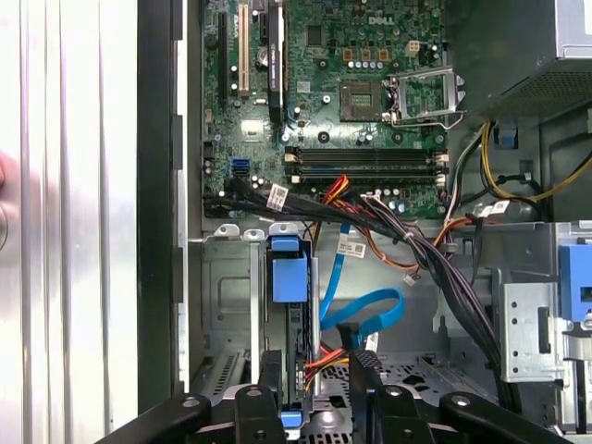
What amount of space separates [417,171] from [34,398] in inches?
17.60

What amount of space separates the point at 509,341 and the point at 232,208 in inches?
8.83

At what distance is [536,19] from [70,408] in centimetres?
52.8

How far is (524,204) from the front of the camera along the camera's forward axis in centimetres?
35.8

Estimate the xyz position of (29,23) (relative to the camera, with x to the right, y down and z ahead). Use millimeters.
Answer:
(-273, -209, 375)

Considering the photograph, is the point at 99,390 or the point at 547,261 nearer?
the point at 547,261

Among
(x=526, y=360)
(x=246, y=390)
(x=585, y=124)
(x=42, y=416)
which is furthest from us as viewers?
(x=42, y=416)

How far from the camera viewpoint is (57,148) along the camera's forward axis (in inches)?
14.71

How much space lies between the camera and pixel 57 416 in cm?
36.9

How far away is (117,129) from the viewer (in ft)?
1.238

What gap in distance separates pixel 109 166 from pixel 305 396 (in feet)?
0.983

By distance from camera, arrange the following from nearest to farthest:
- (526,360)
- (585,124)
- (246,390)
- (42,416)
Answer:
(246,390)
(526,360)
(585,124)
(42,416)

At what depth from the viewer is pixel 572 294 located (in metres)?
0.217

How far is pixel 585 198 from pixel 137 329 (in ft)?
1.269

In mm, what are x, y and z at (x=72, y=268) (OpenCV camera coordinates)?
(-227, 44, 373)

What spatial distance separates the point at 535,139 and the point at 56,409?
571 millimetres

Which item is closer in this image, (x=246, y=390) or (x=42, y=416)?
(x=246, y=390)

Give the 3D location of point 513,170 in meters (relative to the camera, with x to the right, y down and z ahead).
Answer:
(0.233, -0.059, 0.386)

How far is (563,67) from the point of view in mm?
247

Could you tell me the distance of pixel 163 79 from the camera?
0.205 m

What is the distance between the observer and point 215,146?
36.0cm

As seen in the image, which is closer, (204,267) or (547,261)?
(547,261)

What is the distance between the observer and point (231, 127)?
364 mm
